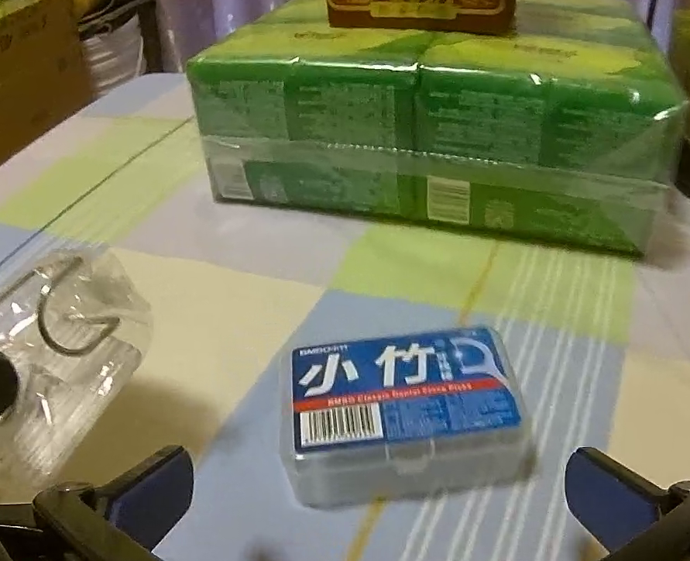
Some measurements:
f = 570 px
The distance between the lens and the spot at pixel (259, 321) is 27.4 cm.
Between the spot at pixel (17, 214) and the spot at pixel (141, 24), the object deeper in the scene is the spot at pixel (141, 24).
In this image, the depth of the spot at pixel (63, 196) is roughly 39.6 cm.
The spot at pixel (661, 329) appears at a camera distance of 24.6 cm.
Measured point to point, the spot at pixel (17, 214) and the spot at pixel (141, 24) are 117.3 cm apart.
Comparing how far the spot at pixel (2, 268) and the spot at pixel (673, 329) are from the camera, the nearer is the spot at pixel (673, 329).
